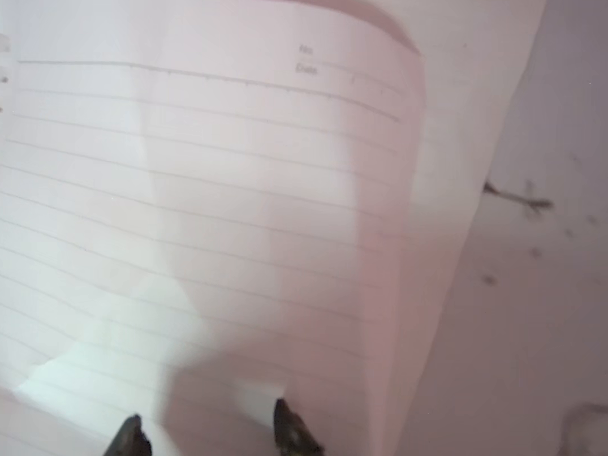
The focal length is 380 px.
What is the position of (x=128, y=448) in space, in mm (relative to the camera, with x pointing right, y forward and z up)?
(-37, 75, -44)

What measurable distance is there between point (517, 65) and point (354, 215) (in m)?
0.055

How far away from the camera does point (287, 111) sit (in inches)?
4.33

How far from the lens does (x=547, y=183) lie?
112 mm

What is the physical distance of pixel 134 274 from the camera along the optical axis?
103mm

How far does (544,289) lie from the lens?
10.9 centimetres

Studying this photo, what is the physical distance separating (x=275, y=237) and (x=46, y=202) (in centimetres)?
7.2

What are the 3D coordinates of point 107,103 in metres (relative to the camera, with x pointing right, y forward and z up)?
(-0.061, 0.108, 0.036)

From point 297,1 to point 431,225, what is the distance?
0.230 feet

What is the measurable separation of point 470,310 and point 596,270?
2.9cm

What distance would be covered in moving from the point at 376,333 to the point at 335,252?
0.071 feet

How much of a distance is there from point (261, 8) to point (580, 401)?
12.3 cm

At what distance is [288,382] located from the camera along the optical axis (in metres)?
0.103

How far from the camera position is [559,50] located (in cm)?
11.6

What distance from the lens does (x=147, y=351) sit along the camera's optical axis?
10.1 centimetres

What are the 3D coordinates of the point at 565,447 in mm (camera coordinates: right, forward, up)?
(57, 105, -47)

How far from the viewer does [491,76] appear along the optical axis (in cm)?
11.4

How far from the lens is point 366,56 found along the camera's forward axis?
0.113 metres
